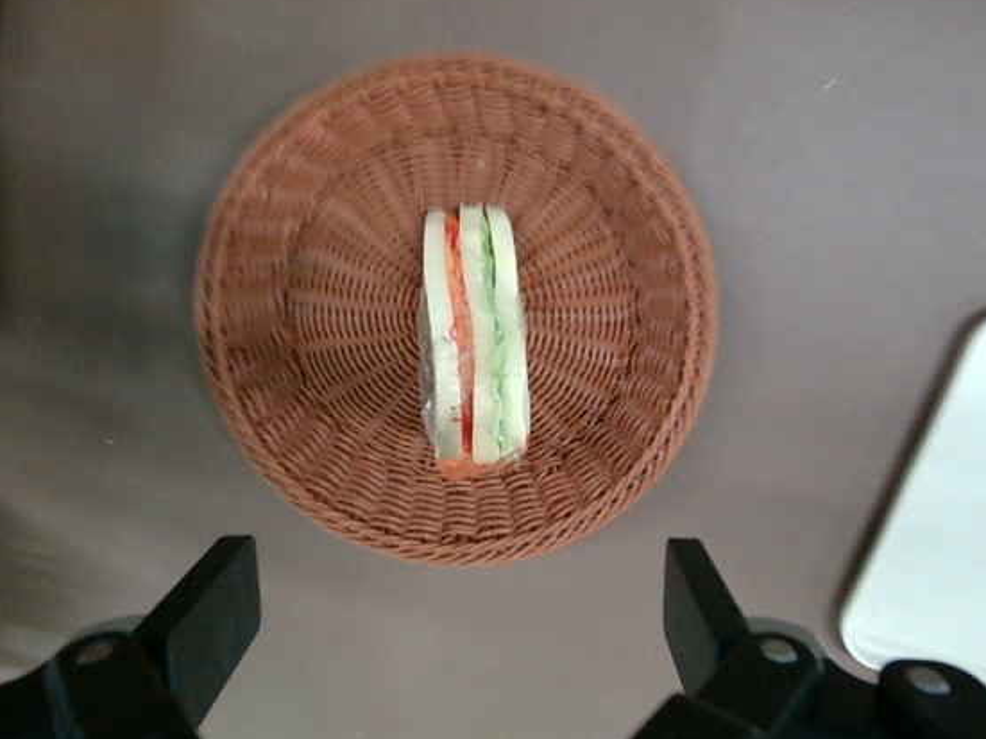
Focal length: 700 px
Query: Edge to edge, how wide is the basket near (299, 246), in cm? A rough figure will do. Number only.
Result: 29
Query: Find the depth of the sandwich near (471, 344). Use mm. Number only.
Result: 352
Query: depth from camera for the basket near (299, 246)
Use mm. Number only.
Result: 427
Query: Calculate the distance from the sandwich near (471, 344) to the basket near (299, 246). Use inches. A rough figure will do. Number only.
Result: 6
